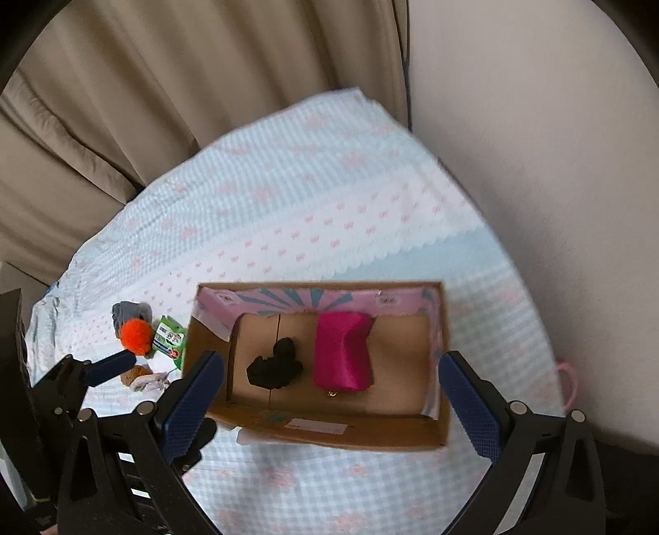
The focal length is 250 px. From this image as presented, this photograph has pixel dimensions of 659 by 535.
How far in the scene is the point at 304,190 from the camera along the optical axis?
480 millimetres

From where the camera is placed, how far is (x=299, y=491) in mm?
261

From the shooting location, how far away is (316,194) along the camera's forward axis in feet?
1.54

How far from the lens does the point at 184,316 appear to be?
1.438ft

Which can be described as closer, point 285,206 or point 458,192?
point 458,192

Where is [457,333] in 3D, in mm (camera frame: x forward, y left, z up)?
(310, -175, -75)

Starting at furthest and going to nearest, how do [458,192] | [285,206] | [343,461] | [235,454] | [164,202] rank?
[164,202]
[285,206]
[458,192]
[235,454]
[343,461]

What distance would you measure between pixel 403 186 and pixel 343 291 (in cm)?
26.6

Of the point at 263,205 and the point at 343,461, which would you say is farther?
the point at 263,205

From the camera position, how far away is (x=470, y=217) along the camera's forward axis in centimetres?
37.4

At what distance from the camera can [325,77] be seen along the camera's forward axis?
0.60 metres

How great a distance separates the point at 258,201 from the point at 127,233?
48.8cm

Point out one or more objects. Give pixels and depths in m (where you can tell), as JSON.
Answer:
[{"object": "open cardboard box", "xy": [330, 436], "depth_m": 0.219}, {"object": "pale cloth scrap", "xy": [142, 379], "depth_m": 0.369}, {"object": "magenta pouch", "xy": [344, 350], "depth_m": 0.292}, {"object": "plain wall", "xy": [556, 144]}, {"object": "green packet", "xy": [169, 340], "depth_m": 0.387}, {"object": "orange pompom", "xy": [135, 333], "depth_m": 0.380}]

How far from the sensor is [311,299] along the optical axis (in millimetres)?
312

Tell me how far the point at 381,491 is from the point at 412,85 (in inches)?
37.33

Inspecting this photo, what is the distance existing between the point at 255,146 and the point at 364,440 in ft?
2.08

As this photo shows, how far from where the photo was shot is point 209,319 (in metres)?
0.34

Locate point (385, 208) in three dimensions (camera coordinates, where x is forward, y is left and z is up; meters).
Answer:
(0.419, -0.096, 0.120)
